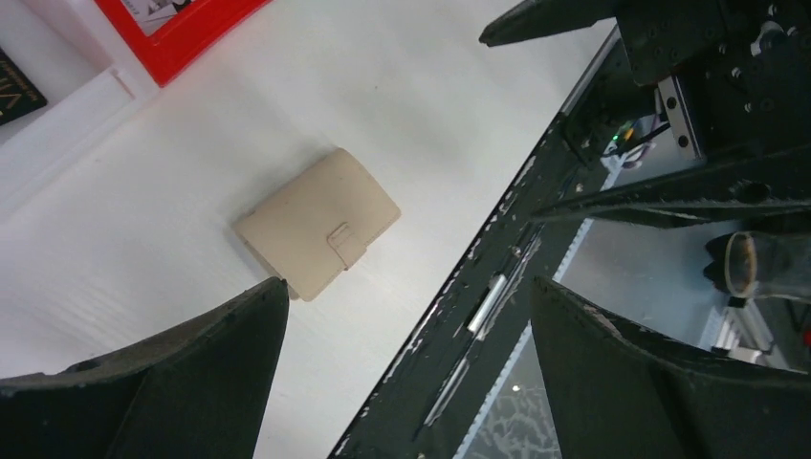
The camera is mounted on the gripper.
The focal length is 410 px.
Input: is the tan card holder at 308,231 more right than the gripper fingers
Output: Nope
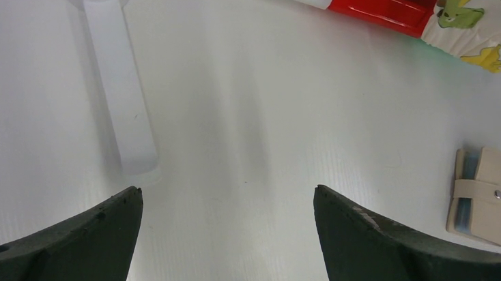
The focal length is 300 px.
Input: is the tan card holder at 480,211 more right than the gripper fingers
Output: Yep
